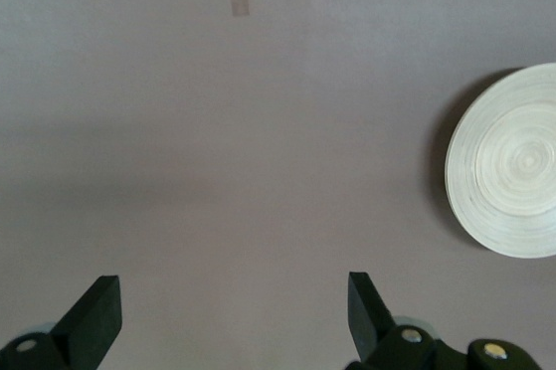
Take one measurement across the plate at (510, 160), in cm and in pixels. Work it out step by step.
Actual size ≈ 28.3 cm
Edge pixels: (510, 75), (510, 256)
Size in pixels = 256 - 75 = 181 px
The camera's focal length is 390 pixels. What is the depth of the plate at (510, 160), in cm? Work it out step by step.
Distance from the camera = focal length × actual size / size in pixels = 390 × 28.3 / 181 = 61.0 cm
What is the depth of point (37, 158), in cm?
56.8
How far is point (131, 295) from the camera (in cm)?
61.7
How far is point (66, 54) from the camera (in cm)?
54.3
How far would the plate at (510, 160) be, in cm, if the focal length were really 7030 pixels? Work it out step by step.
Distance from the camera = focal length × actual size / size in pixels = 7030 × 28.3 / 181 = 1099.2 cm
